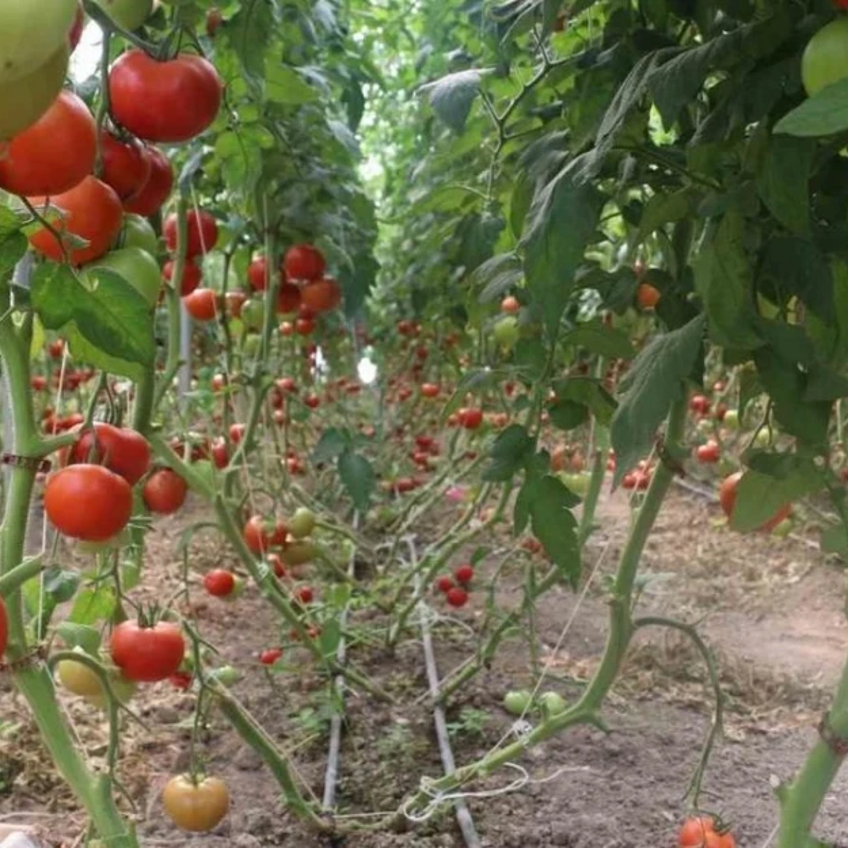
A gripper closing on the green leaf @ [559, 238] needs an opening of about 4.9 cm.
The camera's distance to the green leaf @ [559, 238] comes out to 95.8 cm.
